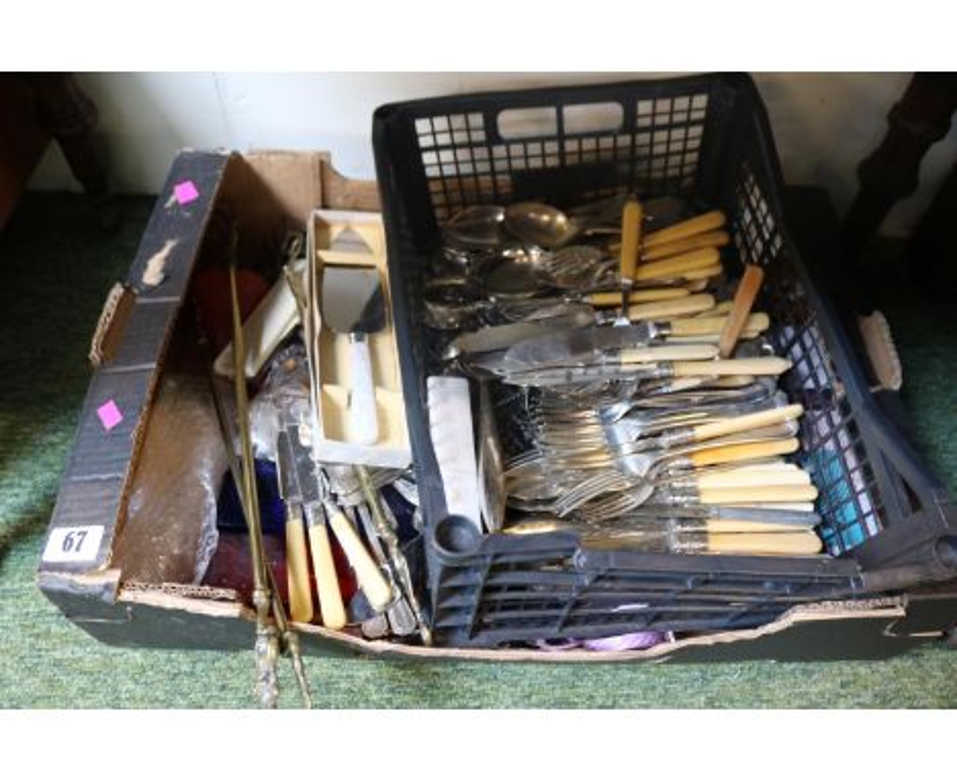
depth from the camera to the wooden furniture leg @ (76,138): 140.6 cm
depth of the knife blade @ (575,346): 119.8 cm
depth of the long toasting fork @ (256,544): 117.7 cm
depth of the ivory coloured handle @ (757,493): 116.3 cm
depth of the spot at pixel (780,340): 124.7 cm
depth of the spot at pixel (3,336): 143.9 cm
